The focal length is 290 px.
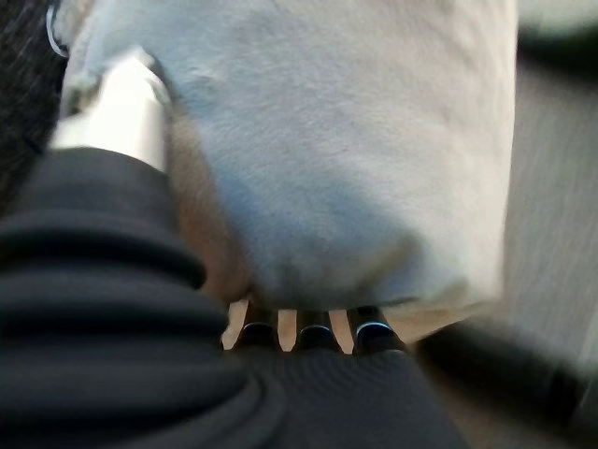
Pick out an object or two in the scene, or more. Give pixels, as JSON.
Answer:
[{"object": "cushion", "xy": [355, 141]}]

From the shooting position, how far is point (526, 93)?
30.0 cm
